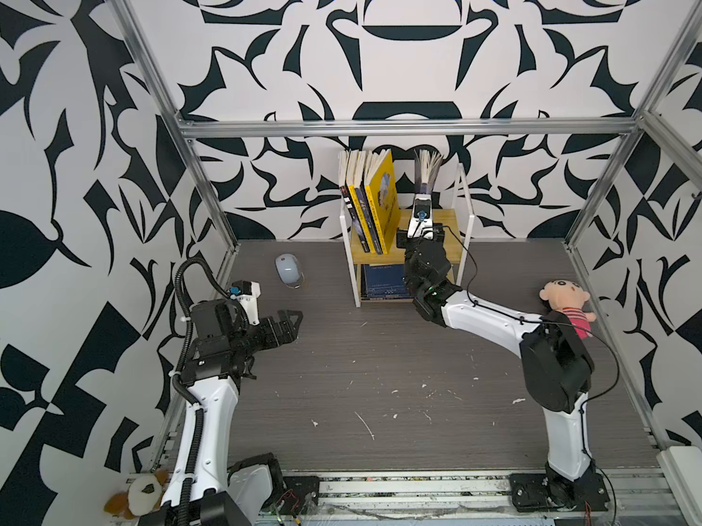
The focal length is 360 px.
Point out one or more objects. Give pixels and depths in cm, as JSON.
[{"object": "dark purple portrait book", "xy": [360, 189], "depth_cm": 77.4}, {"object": "black barcode book on shelf", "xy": [346, 193], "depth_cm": 78.2}]
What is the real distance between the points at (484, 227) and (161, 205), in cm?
97.1
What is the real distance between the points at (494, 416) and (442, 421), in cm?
12.6
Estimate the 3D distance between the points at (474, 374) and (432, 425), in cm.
18.0
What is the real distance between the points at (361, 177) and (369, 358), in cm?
47.3
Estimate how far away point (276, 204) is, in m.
1.189
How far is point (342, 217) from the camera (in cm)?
79.0
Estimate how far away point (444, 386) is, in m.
0.916
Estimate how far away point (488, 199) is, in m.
1.175
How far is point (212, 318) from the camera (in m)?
0.600
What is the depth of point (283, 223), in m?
1.227
